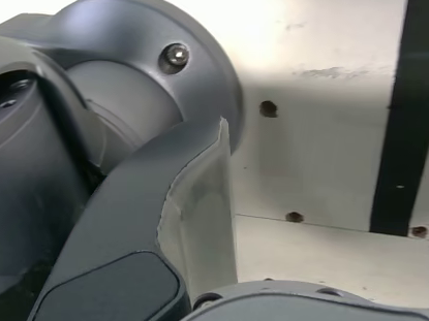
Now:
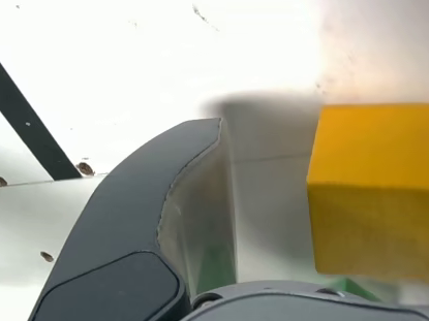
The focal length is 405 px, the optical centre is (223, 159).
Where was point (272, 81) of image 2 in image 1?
out of view
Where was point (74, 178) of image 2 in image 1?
[397, 235]
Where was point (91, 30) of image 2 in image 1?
out of view
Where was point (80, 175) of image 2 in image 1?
[405, 235]
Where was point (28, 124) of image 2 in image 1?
[400, 187]
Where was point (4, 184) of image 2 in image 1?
[298, 220]
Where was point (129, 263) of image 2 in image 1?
on the gripper
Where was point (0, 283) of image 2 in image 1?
hidden
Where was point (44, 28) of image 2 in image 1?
out of view
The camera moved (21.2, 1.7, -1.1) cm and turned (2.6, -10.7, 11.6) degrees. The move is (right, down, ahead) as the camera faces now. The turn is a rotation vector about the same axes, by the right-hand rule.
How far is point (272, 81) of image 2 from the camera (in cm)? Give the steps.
Match in image 1: out of view, so can't triangulate
Estimated depth: about 13.7 cm
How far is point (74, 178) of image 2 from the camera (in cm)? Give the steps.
Match in image 1: (397, 235)
Lens distortion: small
Corrected for the turn = (397, 235) rotated by (-2.6, 10.7, -11.6) degrees = (513, 214)
Parallax in x = 513 - 74 = 439 px
Pixels from centre = 513 - 223 = 290 px
Depth = (focal length * move right - pixels from centre * move ahead) / parallax = (405 * 21.2 - 290 * (-1.1)) / 439 = (8586 - (-319)) / 439 = 8905 / 439 = 20.3 cm
